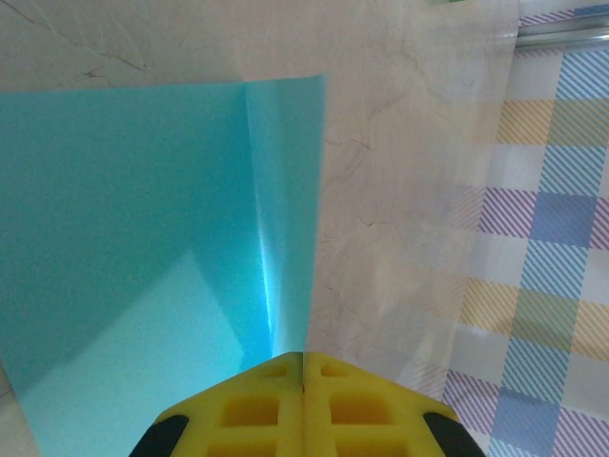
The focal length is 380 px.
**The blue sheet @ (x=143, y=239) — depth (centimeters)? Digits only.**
11.8

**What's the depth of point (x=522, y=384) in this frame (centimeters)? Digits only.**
62.8

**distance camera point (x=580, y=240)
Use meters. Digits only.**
0.620

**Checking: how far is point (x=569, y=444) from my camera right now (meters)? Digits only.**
0.583

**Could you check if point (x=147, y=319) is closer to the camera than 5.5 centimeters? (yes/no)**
no

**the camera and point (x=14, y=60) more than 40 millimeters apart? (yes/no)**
yes

